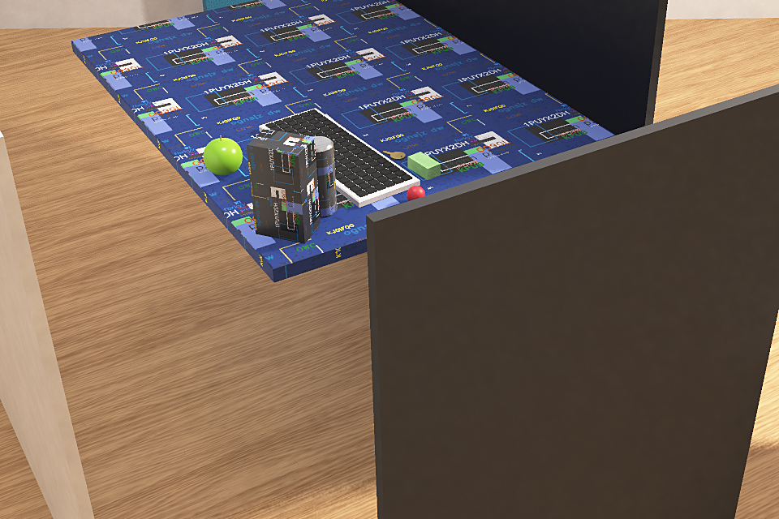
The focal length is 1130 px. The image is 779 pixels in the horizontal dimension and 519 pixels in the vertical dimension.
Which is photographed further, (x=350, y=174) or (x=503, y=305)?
(x=350, y=174)

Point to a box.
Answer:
(284, 185)

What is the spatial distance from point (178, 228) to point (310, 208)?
149.9 centimetres

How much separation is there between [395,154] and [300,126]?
20.6 cm

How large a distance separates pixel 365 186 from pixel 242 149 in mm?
296

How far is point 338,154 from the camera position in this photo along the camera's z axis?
209.3 cm

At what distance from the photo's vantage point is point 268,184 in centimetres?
183.3

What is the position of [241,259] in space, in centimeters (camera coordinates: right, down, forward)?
(-41.1, -0.1, 314.4)

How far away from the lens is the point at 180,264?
10.260ft

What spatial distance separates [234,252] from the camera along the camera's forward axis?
317.2cm

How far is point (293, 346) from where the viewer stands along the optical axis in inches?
110.76

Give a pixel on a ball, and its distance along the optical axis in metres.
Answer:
(415, 193), 1.950 metres

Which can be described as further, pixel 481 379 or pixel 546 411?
pixel 546 411

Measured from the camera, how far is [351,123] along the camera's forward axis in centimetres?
223.1

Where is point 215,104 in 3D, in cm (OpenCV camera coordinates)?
(-35.6, -31.8, 231.6)

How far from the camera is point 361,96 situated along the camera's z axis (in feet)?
7.654

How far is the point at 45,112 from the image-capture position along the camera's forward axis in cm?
393.4

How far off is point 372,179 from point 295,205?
0.222 meters
